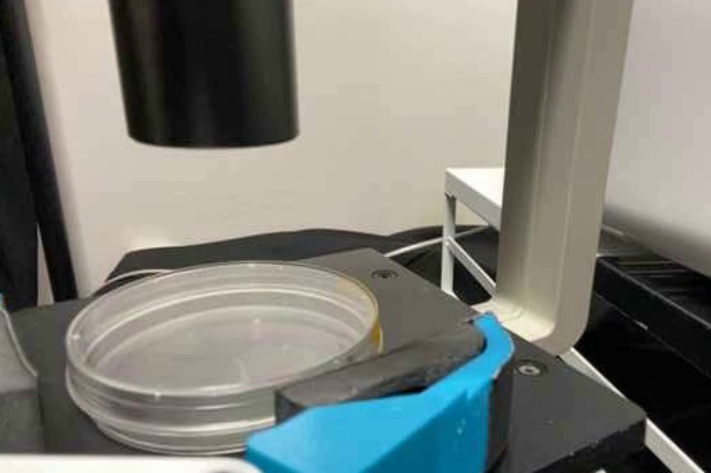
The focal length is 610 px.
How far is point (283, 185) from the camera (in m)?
0.856
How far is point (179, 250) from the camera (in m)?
0.818
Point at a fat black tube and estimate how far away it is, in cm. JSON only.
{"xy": [206, 52], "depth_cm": 14.0}
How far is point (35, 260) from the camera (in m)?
0.750
